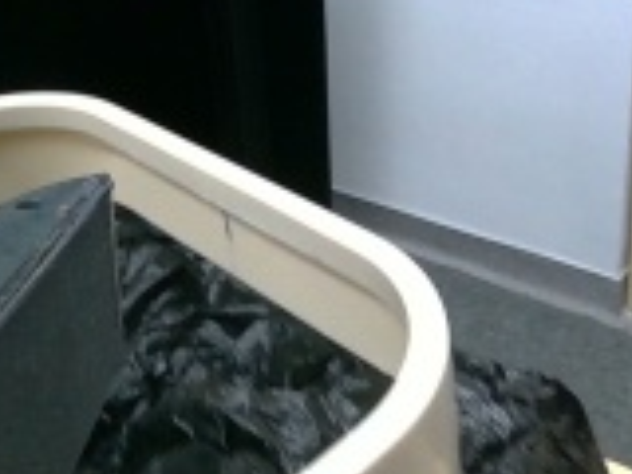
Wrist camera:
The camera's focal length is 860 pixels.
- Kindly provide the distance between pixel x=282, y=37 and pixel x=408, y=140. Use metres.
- about 0.42 meters
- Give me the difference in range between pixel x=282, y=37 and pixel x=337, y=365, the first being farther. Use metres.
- about 1.46 meters
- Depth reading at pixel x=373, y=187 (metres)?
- about 2.05 meters
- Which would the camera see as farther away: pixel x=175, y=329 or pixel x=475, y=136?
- pixel x=475, y=136
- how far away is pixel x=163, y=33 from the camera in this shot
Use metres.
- about 1.73 meters
